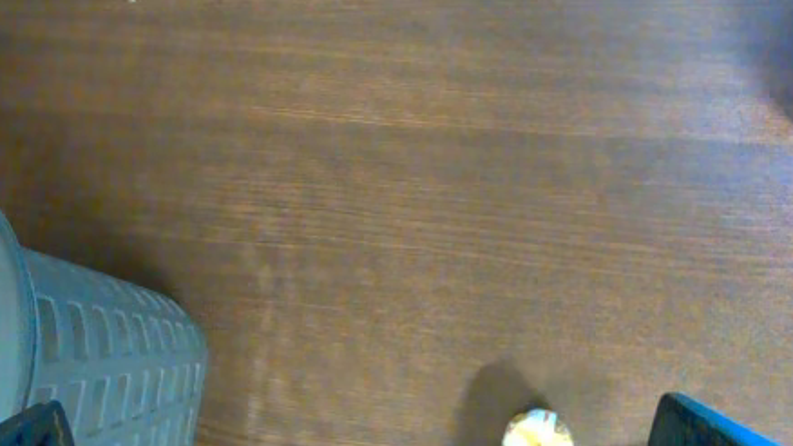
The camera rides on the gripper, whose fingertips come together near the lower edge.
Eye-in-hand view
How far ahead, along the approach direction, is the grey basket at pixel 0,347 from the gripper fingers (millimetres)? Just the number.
89

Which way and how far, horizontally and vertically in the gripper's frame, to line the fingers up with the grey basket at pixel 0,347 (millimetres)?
left by 124, down by 53

